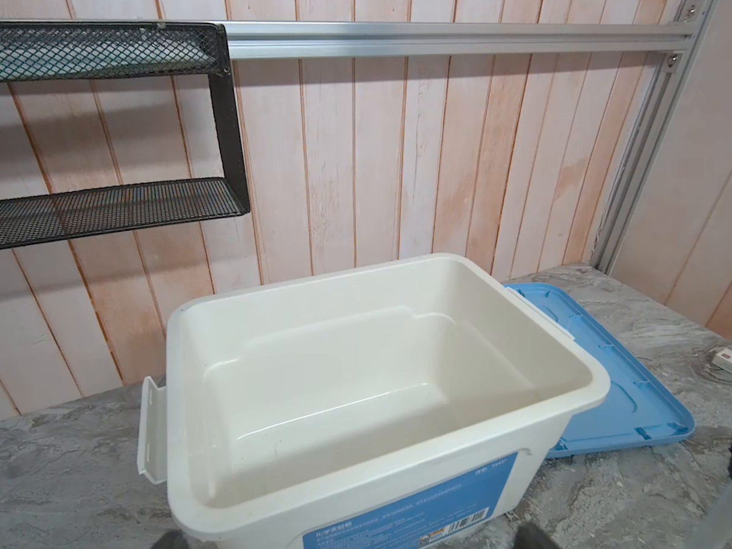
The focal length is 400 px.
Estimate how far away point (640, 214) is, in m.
0.773
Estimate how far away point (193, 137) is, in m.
0.454
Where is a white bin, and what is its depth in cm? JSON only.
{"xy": [359, 413], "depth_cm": 50.0}
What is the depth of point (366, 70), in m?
0.498
